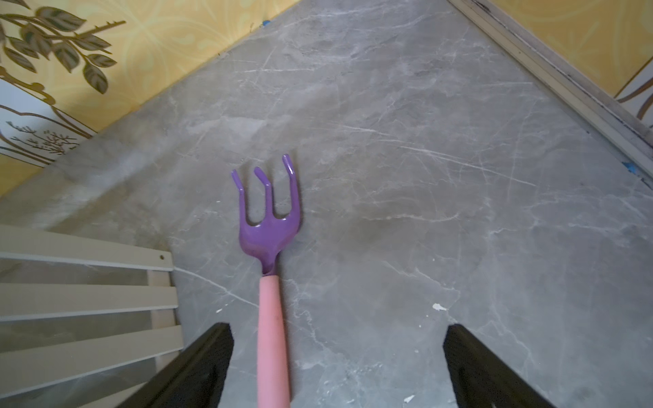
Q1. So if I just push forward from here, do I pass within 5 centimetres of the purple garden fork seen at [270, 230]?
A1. no

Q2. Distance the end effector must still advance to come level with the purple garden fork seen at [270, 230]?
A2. about 13.9 centimetres

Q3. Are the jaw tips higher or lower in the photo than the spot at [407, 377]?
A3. higher

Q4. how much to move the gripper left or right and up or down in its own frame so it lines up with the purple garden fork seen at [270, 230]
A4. 6.6 centimetres left, 4.0 centimetres down

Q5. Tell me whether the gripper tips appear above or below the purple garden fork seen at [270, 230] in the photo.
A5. below

